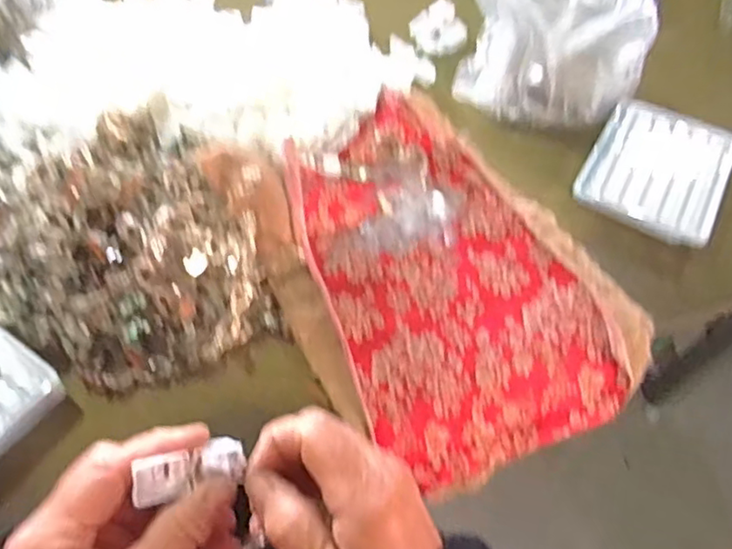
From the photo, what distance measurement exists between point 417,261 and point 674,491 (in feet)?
2.92

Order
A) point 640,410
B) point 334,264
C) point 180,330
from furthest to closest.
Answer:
point 640,410
point 334,264
point 180,330

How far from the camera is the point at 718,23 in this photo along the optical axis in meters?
0.70

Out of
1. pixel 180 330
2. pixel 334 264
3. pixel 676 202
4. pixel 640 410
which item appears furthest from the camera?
pixel 640 410

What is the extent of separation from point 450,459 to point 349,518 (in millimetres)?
193

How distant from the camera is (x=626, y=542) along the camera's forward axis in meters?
1.08

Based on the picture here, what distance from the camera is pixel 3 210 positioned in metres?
0.44

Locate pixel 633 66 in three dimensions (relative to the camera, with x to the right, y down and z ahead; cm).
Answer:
(23.3, -18.2, 57.8)

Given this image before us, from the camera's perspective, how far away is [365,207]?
51.8 centimetres

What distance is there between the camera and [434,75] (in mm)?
629

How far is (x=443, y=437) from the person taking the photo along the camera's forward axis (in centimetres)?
45.0

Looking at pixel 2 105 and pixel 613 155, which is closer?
pixel 2 105

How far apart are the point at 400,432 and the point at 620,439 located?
863mm

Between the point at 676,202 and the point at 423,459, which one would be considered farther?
the point at 676,202

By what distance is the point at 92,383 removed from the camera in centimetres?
42.7

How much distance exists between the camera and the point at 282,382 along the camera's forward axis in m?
0.45

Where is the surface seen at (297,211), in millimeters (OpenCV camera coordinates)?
(-53, -48, 486)

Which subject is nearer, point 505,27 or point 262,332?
point 262,332

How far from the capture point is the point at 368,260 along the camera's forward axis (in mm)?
500

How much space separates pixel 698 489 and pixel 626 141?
0.82 m

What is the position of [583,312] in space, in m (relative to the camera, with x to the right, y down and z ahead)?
(0.162, 0.029, 0.485)

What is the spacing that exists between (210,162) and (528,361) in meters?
0.28

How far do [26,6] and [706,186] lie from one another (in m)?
0.62
